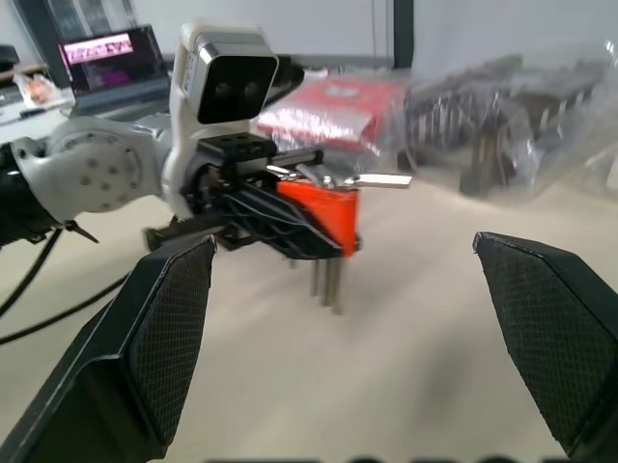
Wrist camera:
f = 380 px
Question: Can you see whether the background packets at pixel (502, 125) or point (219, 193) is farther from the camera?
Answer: That's the background packets at pixel (502, 125).

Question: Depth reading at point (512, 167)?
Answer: Approximately 37.7 centimeters.

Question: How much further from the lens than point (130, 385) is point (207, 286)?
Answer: Estimated 3.2 centimeters.

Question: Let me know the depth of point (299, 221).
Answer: It's 17.1 centimeters away.

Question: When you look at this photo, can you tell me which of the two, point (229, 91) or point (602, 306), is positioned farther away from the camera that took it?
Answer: Point (229, 91) is the farther one.

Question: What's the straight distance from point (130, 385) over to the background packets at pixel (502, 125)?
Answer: About 40.7 centimeters.

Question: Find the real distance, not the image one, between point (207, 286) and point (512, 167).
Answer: Estimated: 37.6 centimeters.

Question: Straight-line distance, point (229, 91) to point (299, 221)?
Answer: It comes to 8.4 centimeters.

